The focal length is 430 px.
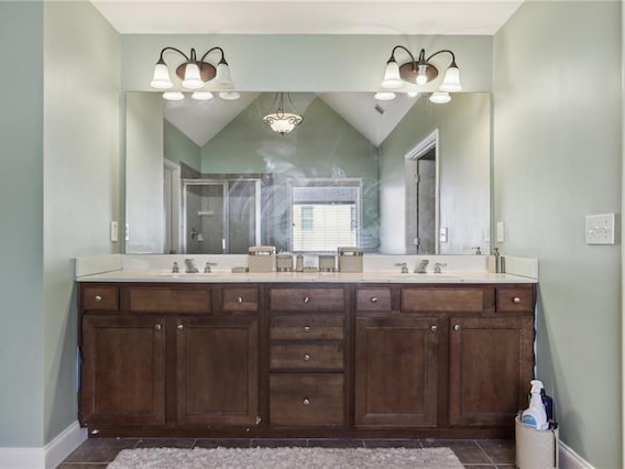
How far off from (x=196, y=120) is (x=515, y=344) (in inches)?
85.3

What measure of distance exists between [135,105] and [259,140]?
0.79 m

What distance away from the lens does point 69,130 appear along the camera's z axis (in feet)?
6.90

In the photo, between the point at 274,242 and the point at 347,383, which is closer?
the point at 347,383

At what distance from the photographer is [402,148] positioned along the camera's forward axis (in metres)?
2.69

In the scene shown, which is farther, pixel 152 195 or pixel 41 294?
pixel 152 195

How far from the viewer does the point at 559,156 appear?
6.46 feet

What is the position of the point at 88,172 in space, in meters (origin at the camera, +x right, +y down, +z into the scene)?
(-1.19, -0.33, 2.28)

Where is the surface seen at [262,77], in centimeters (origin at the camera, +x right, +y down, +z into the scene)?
(-30, -95, 264)

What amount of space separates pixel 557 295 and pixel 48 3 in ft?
8.65

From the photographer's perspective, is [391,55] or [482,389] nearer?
[482,389]

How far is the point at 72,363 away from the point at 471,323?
1.98 metres

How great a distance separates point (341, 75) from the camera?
2.65m

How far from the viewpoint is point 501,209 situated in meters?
2.57

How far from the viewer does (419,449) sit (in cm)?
213

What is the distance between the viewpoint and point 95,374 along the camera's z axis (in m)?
2.15

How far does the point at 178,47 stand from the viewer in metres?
2.63

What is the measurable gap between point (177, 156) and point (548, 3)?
2.11 meters

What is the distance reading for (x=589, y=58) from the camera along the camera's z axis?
1.76 metres

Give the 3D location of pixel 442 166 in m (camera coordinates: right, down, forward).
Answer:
(0.80, -0.42, 2.69)

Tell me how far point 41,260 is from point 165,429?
39.9 inches
